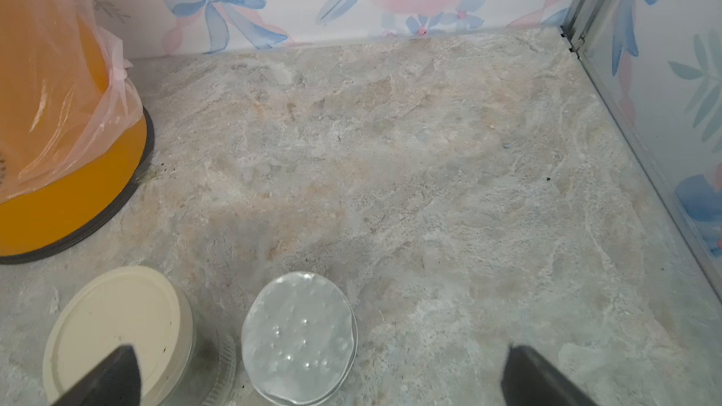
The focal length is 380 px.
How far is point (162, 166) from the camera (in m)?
0.453
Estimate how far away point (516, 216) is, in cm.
38.1
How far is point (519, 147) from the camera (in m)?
0.429
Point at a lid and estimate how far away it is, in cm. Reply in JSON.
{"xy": [129, 307], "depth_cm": 23.1}
